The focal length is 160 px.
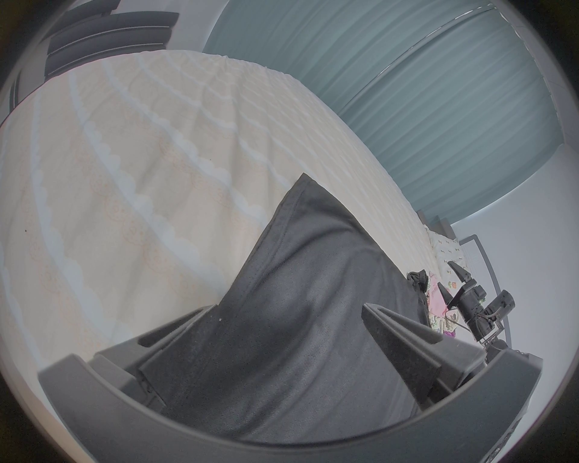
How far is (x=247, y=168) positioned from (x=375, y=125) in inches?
56.62

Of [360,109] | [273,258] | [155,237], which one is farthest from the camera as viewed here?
[360,109]

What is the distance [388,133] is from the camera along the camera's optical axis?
1.06 metres

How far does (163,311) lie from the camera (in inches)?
3.22

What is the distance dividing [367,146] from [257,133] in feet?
4.54

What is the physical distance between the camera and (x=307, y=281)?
0.518ft

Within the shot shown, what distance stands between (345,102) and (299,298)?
59.48 inches

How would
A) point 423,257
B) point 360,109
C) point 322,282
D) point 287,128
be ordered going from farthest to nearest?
point 360,109, point 423,257, point 287,128, point 322,282

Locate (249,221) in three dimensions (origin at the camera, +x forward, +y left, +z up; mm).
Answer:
(152, 38, 10)

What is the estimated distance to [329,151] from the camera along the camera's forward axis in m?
0.39

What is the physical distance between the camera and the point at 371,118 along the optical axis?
103.7cm

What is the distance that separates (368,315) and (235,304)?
9.2 centimetres

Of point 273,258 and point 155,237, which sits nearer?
point 155,237

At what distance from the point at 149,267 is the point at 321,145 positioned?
416 millimetres

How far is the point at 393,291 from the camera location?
0.27 metres

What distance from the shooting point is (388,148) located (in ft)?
3.74

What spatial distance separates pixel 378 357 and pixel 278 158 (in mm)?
336

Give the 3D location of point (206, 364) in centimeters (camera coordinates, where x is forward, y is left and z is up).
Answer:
(7.6, 5.4, -8.7)

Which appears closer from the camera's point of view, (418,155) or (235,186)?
(235,186)

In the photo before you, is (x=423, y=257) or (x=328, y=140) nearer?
(x=328, y=140)

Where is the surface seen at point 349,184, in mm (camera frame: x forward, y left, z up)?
(359, -148, 116)

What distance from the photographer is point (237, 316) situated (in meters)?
0.11

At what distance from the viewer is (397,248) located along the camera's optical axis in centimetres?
39.2
